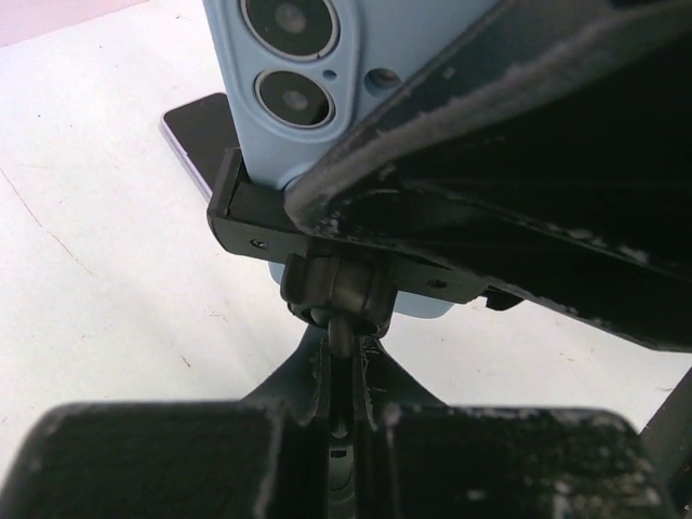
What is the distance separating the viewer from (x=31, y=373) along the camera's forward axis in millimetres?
286

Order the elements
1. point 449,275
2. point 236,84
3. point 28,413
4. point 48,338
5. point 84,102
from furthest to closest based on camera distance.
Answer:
point 84,102
point 48,338
point 28,413
point 449,275
point 236,84

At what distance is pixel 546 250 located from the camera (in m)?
0.077

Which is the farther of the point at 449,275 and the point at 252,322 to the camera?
the point at 252,322

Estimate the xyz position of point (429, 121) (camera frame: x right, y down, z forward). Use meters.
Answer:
(0.011, -0.020, 0.061)

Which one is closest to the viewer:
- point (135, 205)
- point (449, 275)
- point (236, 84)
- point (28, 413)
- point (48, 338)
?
point (236, 84)

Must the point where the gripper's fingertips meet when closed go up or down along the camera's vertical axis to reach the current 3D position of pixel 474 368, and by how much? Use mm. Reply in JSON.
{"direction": "down", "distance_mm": 58}

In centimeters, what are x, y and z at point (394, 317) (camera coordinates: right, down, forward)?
(3.4, 4.1, 32.3)

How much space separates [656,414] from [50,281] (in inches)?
17.93

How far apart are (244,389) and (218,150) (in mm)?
223

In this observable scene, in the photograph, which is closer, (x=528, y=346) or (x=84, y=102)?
(x=528, y=346)

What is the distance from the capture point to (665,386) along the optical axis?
0.302 m

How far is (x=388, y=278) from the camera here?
0.123 meters

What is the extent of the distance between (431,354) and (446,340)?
0.016m

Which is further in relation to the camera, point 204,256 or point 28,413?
point 204,256

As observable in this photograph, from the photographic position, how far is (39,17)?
487 mm

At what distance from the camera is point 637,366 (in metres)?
0.311

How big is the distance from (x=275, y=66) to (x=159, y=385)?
0.265m

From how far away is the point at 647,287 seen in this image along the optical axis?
0.072m

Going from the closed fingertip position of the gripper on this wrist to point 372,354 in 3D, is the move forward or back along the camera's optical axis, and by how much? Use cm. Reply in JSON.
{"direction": "back", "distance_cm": 4.7}

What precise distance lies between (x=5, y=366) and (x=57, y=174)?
0.179 meters

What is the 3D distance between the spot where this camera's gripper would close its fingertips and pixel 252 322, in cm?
18.1

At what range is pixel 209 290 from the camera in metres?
0.326

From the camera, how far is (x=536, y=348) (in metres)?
0.315

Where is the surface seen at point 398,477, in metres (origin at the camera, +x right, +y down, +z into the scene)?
(0.004, 0.015, 0.030)

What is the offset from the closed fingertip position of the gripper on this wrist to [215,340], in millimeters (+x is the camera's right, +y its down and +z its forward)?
(-95, 38, 156)

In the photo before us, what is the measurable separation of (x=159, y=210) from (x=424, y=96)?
351 millimetres
